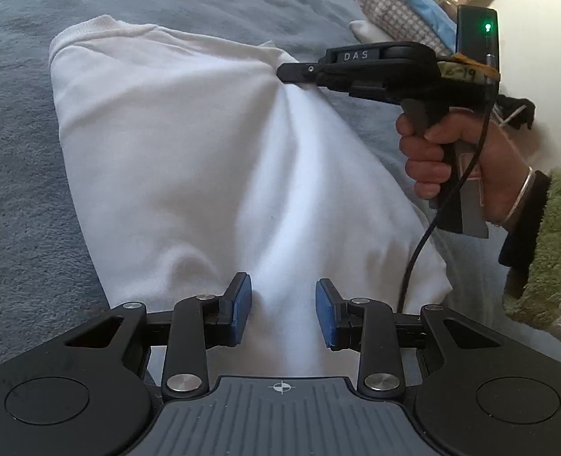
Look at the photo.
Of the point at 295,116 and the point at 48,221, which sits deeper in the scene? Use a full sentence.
Looking at the point at 295,116 and the point at 48,221, the one further back is the point at 295,116.
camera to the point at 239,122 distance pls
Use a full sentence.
The picture puts the point at 239,122 at a depth of 0.196m.
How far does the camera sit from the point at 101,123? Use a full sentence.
The point at 101,123 sits 0.143m from the camera.
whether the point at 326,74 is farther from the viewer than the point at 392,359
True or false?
True
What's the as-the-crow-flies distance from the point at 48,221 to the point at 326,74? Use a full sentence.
The Euclidean distance from the point at 48,221 to the point at 326,74 measures 0.235m.
